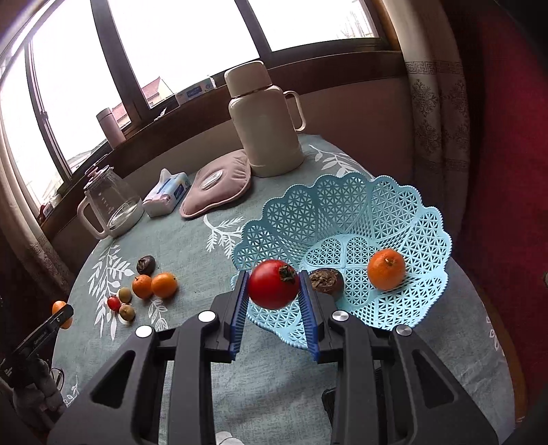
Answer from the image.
Which is horizontally closer to the left edge of the image, the tangerine seen at (387, 265) or the red tomato seen at (273, 286)?
the red tomato

If someone wrongly assumed the tangerine seen at (387, 265) and the dark wrinkled fruit seen at (147, 263) were equally far from the camera, would they overestimate or underestimate how big the dark wrinkled fruit seen at (147, 263) is compared with the tangerine seen at (387, 265)?
underestimate

If the dark wrinkled fruit seen at (147, 263) and the red tomato seen at (273, 286) were packed into a tray keeping their left-to-right order from the photo, which end would the dark wrinkled fruit seen at (147, 263) go in, right or left?
left

If someone denied that the dark wrinkled fruit seen at (147, 263) is nearer the camera than the tangerine seen at (387, 265), would they be wrong or right?
right

